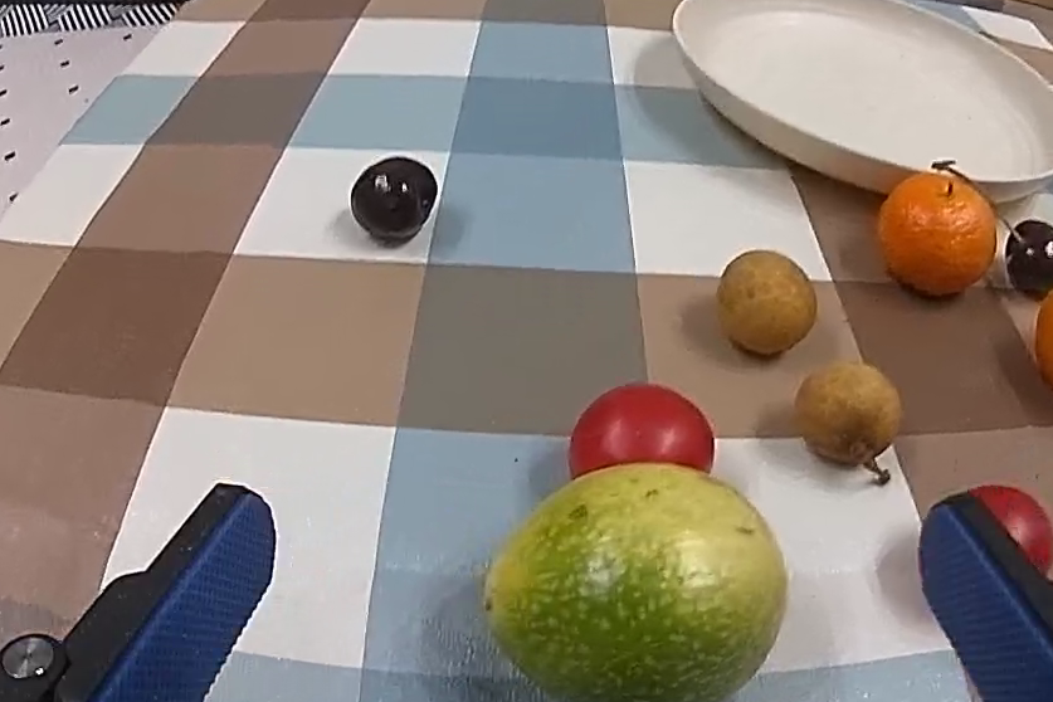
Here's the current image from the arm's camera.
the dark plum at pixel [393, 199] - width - 1.4 inches
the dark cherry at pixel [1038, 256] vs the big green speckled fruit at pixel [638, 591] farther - the dark cherry
